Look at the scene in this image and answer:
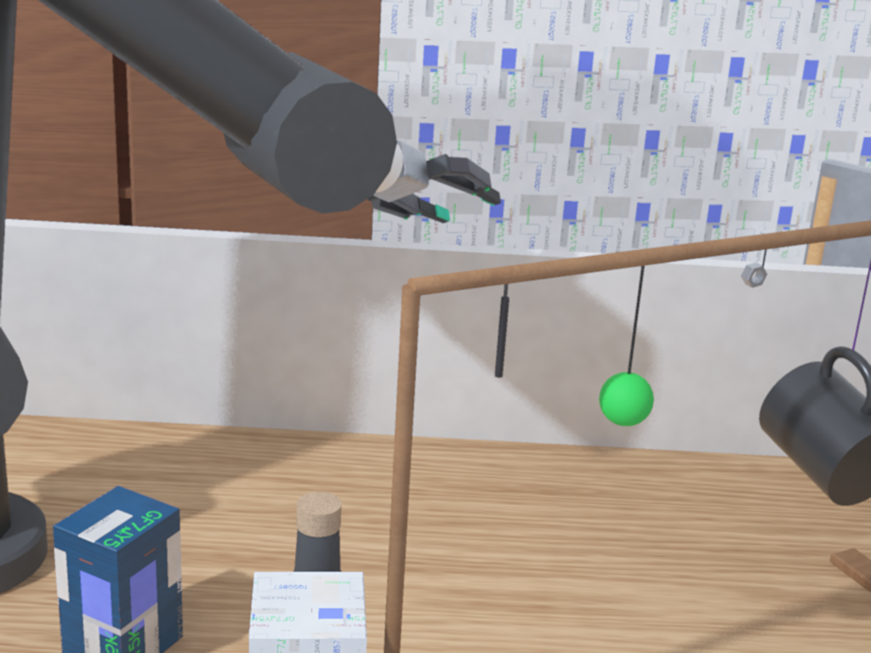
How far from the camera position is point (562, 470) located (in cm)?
138.6

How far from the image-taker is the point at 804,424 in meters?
1.030

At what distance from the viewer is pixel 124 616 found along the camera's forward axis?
1.000 m

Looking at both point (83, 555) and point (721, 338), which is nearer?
point (83, 555)

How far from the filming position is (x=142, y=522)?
3.311 ft

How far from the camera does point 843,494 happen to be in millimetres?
1027

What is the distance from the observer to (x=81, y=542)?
98.8 centimetres

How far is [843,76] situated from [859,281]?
2225 mm

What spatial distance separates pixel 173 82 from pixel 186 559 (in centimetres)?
44.9

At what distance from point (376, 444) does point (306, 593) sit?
60.7 cm

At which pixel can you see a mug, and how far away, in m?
(824, 425), 1.017 m

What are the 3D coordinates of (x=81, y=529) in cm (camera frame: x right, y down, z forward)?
(-27.7, 15.9, 99.5)

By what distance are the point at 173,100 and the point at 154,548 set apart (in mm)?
854

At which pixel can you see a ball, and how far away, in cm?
(626, 399), 90.9 cm

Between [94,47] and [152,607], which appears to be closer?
[152,607]

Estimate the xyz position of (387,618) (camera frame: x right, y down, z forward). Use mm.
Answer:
(-34, 208, 903)

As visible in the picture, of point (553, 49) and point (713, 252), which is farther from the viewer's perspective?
point (553, 49)

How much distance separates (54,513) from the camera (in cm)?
124.9

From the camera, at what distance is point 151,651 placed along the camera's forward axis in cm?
104.6
